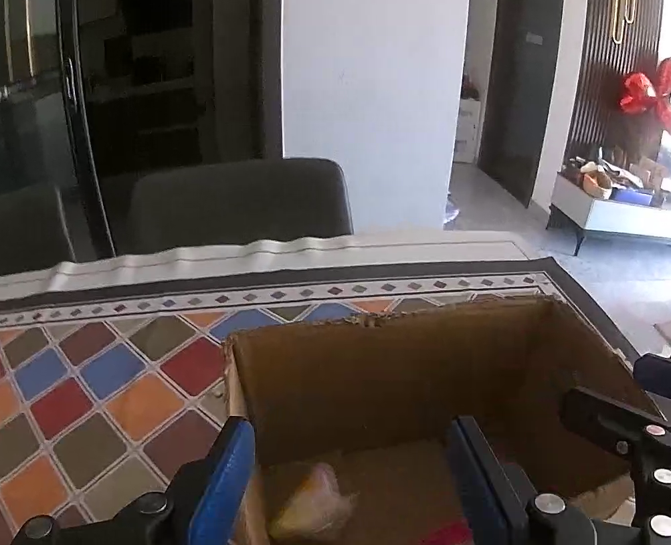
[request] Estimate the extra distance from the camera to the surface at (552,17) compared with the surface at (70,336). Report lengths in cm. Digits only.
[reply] 168.3
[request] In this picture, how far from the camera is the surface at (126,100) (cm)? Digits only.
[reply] 276.5
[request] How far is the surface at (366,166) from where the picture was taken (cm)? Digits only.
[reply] 138.7
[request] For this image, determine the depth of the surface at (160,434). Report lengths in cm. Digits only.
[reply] 33.5
